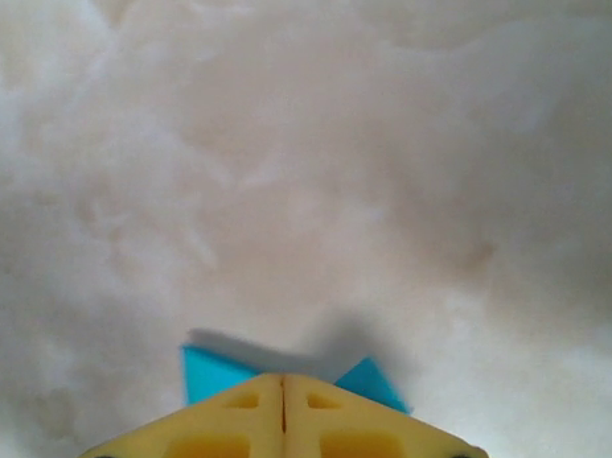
need distance point 489,156 to the plane at 209,371
A: 0.193 m
B: 0.109 m
C: 0.062 m
Answer:
B
How far away from the viewer does the plane at 209,371 sit?
A: 0.031 m
B: 0.095 m
C: 0.054 m
D: 0.168 m
Answer:
D
At what distance from the camera does point 109,334 appear?
A: 0.371 m
B: 0.209 m
Answer:
B
What's the depth to point 194,210?
A: 0.167 m
B: 0.094 m
Answer:
A
what depth is point 194,261 at
A: 0.171 m
B: 0.105 m
Answer:
A
